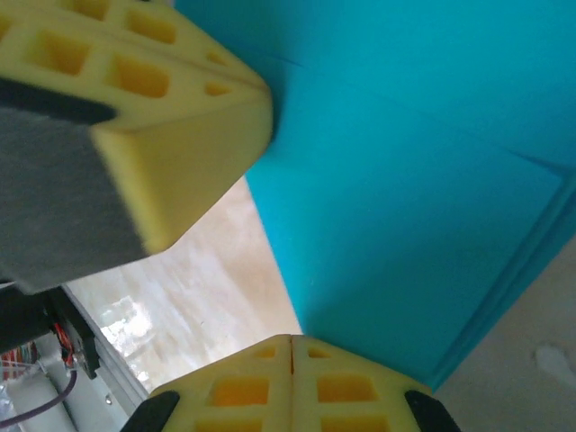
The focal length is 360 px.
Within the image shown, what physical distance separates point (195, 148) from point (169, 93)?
1.0cm

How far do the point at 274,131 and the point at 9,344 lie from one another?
15.42 inches

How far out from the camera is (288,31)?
75mm

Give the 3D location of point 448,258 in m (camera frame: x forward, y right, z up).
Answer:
(0.066, 0.030, -0.007)

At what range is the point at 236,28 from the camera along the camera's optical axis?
0.276 feet

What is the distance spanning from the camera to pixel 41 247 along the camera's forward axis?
68 millimetres

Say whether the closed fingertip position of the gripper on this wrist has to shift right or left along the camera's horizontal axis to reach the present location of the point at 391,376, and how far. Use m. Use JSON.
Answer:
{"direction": "right", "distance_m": 0.020}

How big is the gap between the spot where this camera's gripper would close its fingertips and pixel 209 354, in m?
0.07

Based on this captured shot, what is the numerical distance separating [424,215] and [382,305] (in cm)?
2.3

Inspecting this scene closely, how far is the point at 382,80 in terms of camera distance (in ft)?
0.21

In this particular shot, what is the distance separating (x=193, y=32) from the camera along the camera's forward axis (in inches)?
3.07

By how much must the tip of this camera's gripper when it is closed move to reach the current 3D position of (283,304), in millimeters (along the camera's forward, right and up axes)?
(14, -2, 10)

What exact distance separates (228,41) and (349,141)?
4.2cm

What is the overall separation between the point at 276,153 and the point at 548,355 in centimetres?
6.8

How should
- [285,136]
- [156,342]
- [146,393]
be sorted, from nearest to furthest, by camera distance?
1. [285,136]
2. [156,342]
3. [146,393]

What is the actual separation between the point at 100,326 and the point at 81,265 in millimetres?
249

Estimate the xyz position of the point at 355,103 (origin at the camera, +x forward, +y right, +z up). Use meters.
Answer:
(0.070, 0.013, 0.023)

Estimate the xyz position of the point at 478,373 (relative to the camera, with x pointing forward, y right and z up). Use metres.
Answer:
(0.070, 0.038, -0.031)

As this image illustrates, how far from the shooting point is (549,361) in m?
0.06

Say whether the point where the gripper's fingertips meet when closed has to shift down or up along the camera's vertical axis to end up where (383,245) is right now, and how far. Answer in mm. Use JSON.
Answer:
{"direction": "up", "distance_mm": 30}

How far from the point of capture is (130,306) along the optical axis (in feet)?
0.69

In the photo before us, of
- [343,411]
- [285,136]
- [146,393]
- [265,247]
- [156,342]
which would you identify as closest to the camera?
[343,411]

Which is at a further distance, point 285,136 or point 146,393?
point 146,393

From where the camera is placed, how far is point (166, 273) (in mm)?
159

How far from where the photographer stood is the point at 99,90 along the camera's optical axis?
5.4 centimetres

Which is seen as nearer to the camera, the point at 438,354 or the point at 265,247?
the point at 438,354

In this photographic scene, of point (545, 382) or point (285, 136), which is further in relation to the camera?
point (285, 136)
